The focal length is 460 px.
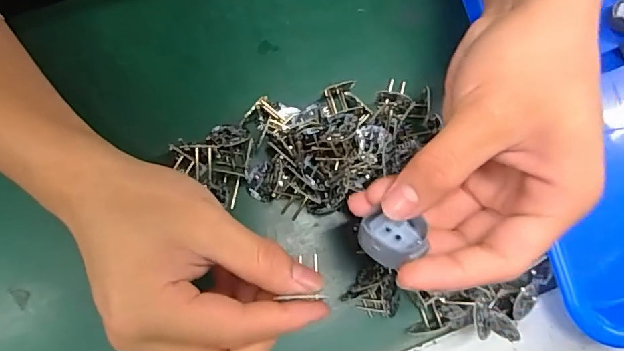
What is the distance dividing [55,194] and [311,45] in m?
0.191

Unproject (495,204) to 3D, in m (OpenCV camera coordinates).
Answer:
(0.085, 0.013, 0.218)

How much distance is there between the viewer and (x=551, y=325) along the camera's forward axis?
0.953 feet

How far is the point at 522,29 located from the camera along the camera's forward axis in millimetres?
189

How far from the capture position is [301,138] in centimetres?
28.7

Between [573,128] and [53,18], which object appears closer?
[573,128]

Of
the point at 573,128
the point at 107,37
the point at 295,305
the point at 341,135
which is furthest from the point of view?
the point at 107,37

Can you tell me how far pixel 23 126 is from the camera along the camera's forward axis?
21.8cm

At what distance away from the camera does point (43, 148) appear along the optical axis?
20.8 centimetres

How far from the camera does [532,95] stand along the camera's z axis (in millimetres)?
181

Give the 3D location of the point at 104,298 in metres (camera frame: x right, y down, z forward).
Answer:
(-0.083, 0.049, 0.179)

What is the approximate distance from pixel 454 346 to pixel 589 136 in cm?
15.6

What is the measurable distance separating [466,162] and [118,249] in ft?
0.470

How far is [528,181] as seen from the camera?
190 mm

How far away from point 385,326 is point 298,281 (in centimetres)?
10.2

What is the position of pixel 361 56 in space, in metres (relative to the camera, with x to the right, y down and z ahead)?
(0.034, -0.083, 0.321)

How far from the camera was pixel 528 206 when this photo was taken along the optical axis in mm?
190

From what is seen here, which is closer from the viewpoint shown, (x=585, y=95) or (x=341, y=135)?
(x=585, y=95)

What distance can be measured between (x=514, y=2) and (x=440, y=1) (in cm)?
12.7

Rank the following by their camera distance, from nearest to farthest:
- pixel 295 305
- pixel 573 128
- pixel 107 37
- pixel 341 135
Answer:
pixel 573 128
pixel 295 305
pixel 341 135
pixel 107 37

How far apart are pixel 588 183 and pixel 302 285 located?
0.123m

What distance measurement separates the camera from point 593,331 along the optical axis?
0.870 ft
